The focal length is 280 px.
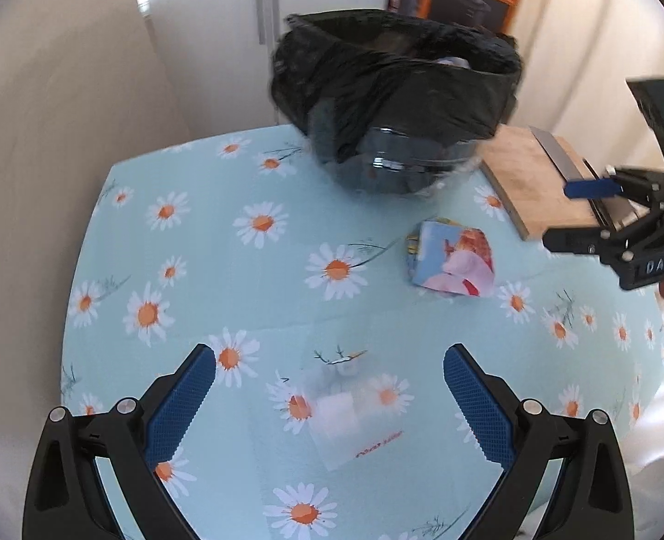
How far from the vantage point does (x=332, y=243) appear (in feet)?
0.97

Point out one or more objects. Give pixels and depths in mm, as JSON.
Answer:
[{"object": "black bag", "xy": [394, 101], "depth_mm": 179}, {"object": "wooden cutting board", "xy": [537, 180], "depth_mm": 356}, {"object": "crumpled colourful wrapper", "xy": [451, 260], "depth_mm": 268}]

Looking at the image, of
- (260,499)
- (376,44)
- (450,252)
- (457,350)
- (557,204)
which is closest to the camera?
(457,350)

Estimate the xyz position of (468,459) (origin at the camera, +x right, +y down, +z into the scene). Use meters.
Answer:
(0.125, 0.174, 0.195)

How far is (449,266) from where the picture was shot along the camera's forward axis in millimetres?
268

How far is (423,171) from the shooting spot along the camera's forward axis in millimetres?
255

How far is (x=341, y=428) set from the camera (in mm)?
211

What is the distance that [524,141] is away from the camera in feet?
1.34

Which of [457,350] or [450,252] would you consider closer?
[457,350]

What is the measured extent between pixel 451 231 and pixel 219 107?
1.32 metres

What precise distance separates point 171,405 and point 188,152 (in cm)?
40.3

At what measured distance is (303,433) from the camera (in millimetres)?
208

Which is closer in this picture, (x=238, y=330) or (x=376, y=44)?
(x=238, y=330)

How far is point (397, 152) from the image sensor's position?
22.8 centimetres

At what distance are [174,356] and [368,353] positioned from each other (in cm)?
18.0

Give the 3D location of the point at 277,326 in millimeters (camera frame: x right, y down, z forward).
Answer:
(-49, 51, 251)

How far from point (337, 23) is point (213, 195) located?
0.28 meters

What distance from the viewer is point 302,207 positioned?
317 millimetres
